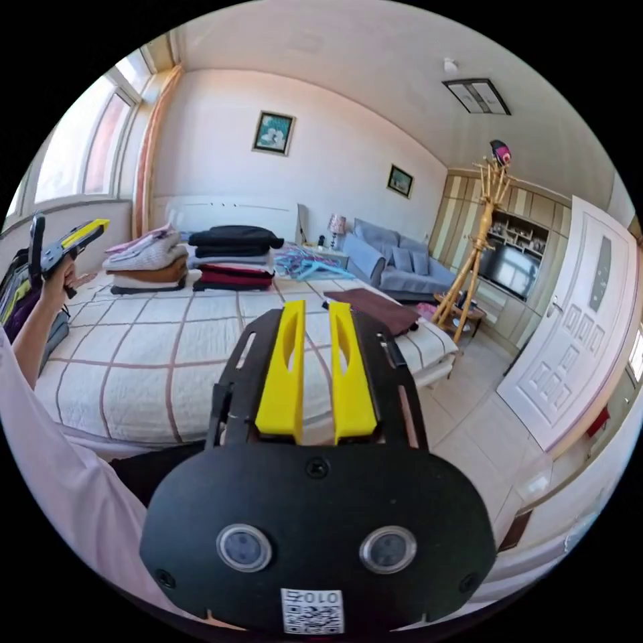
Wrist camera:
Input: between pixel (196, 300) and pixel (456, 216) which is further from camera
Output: Pixel (456, 216)
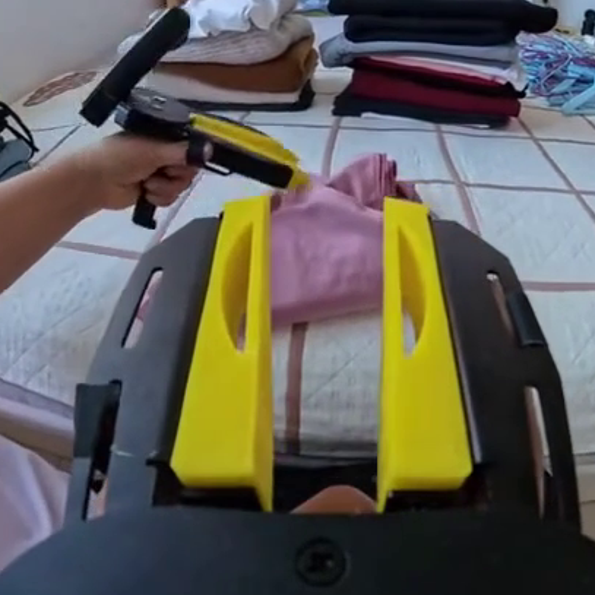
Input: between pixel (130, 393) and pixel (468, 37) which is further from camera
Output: Pixel (468, 37)
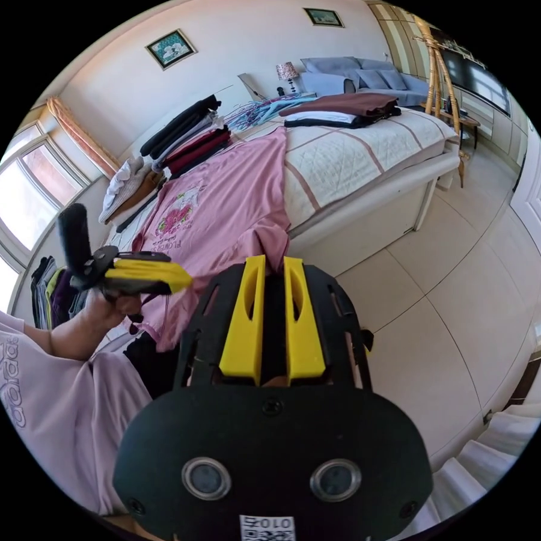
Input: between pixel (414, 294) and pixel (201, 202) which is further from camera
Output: Pixel (414, 294)
